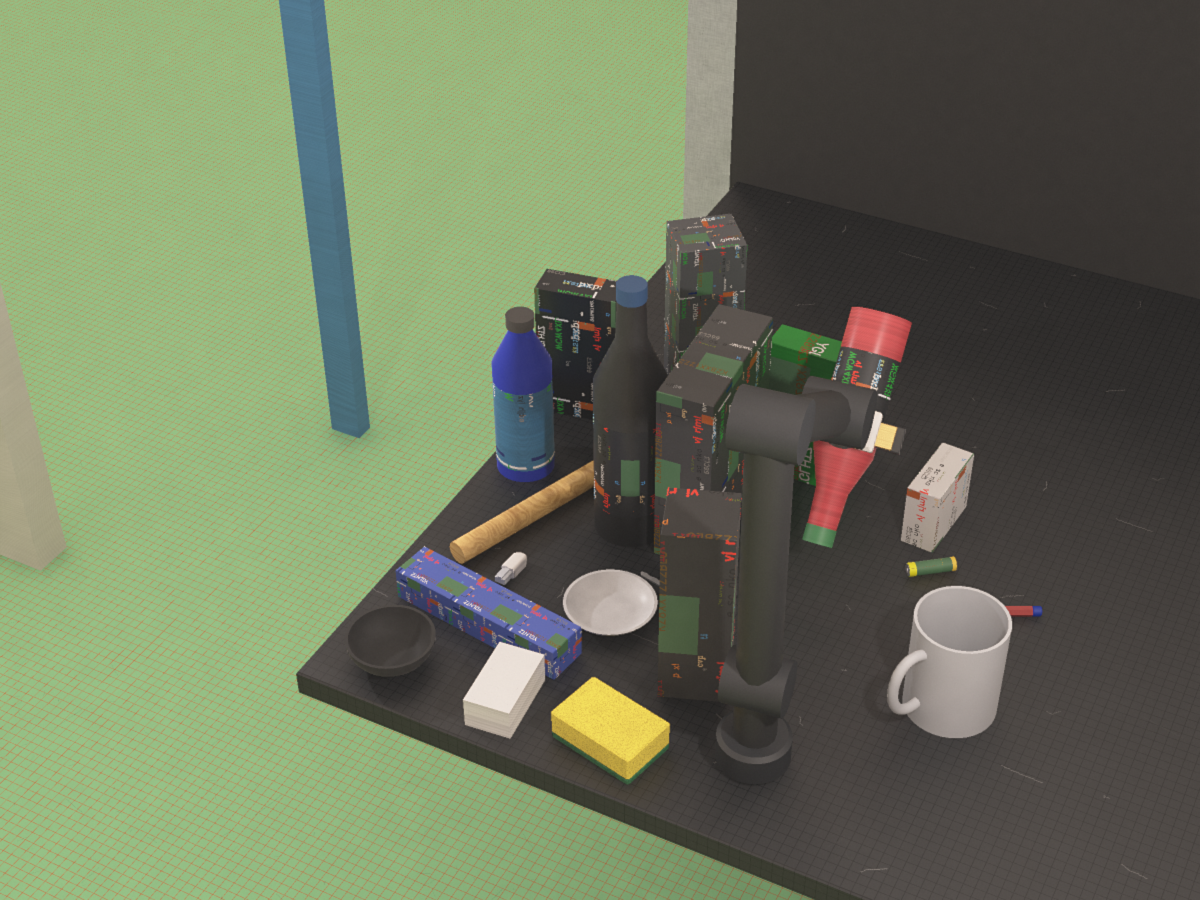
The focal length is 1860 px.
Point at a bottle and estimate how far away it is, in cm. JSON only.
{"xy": [626, 424], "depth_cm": 182.0}
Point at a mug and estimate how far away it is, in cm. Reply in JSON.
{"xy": [951, 676], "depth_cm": 166.4}
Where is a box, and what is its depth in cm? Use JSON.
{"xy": [937, 497], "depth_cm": 186.6}
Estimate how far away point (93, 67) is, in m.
4.557
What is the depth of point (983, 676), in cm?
166.6
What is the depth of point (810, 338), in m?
1.916
